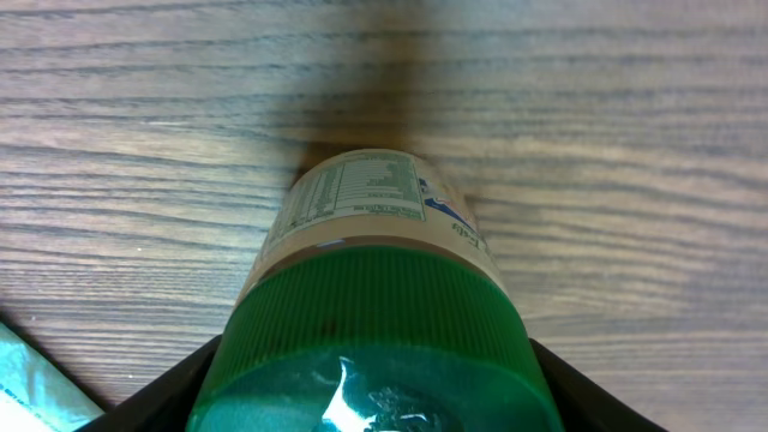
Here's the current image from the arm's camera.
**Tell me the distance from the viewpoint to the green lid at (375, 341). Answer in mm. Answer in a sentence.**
It's about 62 mm away.

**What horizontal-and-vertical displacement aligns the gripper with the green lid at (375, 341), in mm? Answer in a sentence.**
It needs 1 mm left and 27 mm up.

